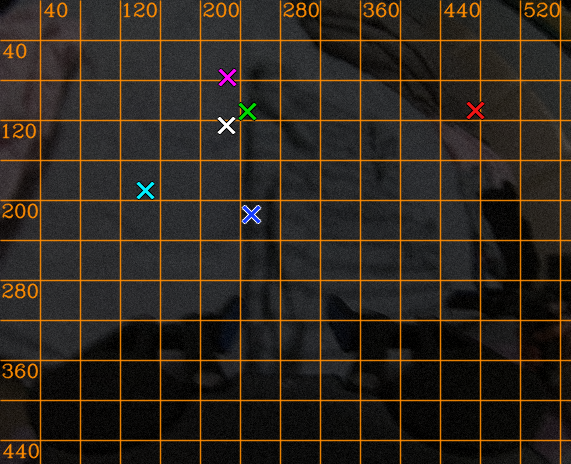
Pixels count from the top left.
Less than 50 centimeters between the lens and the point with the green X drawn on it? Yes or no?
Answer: yes
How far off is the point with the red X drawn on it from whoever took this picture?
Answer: 93.3 centimeters
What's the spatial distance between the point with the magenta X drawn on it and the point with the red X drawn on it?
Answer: 122.8 centimeters
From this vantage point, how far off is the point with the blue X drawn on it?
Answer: 22.7 centimeters
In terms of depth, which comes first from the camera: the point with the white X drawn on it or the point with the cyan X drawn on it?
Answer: the point with the cyan X drawn on it
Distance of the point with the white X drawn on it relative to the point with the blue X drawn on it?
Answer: 11.4 centimeters
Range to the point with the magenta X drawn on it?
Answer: 30.1 centimeters
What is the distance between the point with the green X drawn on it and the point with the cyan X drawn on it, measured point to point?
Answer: 16.4 centimeters
